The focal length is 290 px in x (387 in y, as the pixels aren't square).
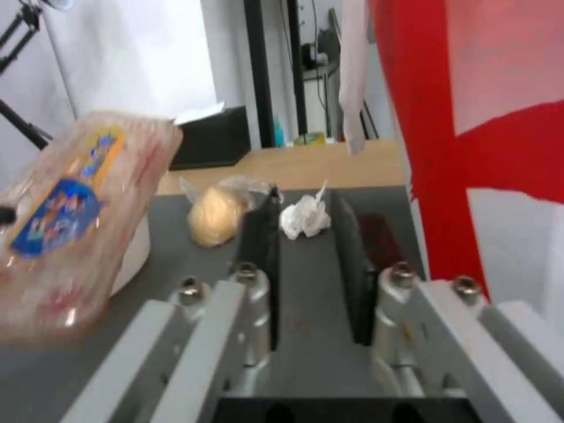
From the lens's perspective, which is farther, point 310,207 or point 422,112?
point 310,207

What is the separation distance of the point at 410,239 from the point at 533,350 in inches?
12.40

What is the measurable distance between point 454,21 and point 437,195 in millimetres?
65

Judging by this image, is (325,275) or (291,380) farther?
(325,275)

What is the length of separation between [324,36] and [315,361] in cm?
250.9

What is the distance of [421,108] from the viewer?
15.3cm

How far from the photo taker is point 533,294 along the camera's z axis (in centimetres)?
12.2

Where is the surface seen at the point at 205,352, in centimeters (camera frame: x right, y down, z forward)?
(-1.6, 2.3, 6.1)

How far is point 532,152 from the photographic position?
11.3 centimetres

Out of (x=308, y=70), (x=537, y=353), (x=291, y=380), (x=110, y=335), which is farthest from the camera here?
(x=308, y=70)

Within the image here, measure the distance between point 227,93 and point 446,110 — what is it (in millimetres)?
838

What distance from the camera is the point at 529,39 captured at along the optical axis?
0.352 ft

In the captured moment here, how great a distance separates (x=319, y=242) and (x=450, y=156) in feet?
0.82

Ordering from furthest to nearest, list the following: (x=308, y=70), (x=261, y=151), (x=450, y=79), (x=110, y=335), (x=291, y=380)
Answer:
(x=308, y=70)
(x=261, y=151)
(x=110, y=335)
(x=291, y=380)
(x=450, y=79)

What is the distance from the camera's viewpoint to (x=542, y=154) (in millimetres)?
111

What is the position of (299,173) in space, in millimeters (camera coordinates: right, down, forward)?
(35, -58, 617)

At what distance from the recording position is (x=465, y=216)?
0.471ft

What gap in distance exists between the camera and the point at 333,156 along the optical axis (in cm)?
66.7

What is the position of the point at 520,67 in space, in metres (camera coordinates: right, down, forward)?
(0.092, -0.041, 0.111)

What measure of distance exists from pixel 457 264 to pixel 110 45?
3.366 feet

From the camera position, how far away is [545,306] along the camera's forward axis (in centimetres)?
11.9

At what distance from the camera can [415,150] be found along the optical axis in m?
0.17

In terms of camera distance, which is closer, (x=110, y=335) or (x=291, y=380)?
(x=291, y=380)
